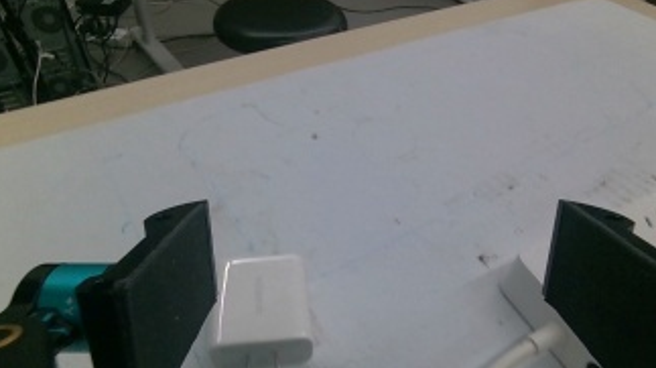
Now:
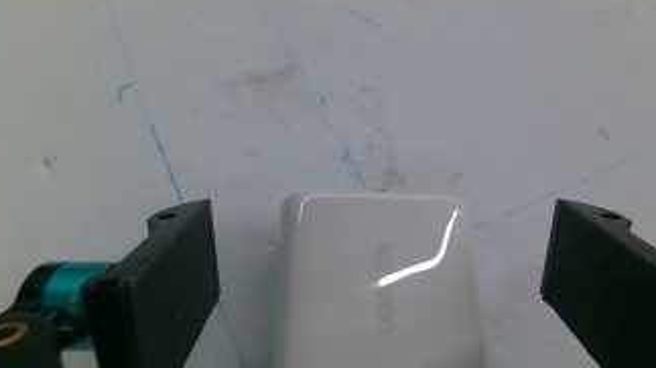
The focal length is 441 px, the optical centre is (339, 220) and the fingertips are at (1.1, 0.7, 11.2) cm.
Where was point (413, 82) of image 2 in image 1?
[288, 205]
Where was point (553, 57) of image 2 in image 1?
[369, 184]
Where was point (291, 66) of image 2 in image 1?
[219, 204]
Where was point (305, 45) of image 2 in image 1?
[228, 193]
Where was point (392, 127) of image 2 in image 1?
[276, 230]
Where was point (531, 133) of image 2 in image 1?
[354, 225]
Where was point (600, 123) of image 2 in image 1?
[394, 215]
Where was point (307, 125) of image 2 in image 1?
[229, 234]
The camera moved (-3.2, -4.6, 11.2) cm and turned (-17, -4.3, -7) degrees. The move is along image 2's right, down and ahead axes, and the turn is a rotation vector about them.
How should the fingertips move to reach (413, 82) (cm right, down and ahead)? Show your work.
Same point in image 1: (288, 205)
Lens distortion: small
Without the rotation = (288, 205) rotated by (17, 4.3, 7) degrees = (330, 65)
Disparity in x = 330 - 413 = -83 px
Pixels from centre = 330 - 339 = -9 px
Depth = (focal length × move right - pixels from centre × move ahead) / disparity = (441 × (-3.2) - (-9) × 11.2) / (-83) = (-1411.2 - (-100.8)) / (-83) = -1310.4 / (-83) = 15.8 cm
Right of the camera = (x - centre x) × depth / focal length = (413 - 339) × 15.8 / 441 = 2.7 cm
Down from the camera = (y - centre y) × depth / focal length = (82 - 220) × 15.8 / 441 = -4.9 cm
From the fingertips = (right, down, depth) - fingertips = (2.7, -4.9, 15.8) - (1.1, 0.7, 11.2) = (1.6, -5.6, 4.6) cm
Between the fingers? no
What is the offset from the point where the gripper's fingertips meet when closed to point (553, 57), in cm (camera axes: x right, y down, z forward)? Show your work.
Same point in image 1: (369, 184)
Lens distortion: small
Without the rotation = (369, 184) rotated by (17, 4.3, 7) degrees = (419, 51)
Disparity in x = 419 - 553 = -134 px
Pixels from centre = 419 - 339 = 80 px
Depth = (focal length × move right - pixels from centre × move ahead) / disparity = (441 × (-3.2) - 80 × 11.2) / (-134) = (-1411.2 - 896) / (-134) = -2307.2 / (-134) = 17.2 cm
Right of the camera = (x - centre x) × depth / focal length = (553 - 339) × 17.2 / 441 = 8.3 cm
Down from the camera = (y - centre y) × depth / focal length = (57 - 220) × 17.2 / 441 = -6.4 cm
From the fingertips = (right, down, depth) - fingertips = (8.3, -6.4, 17.2) - (1.1, 0.7, 11.2) = (7.2, -7.1, 6.0) cm
Between the fingers? no
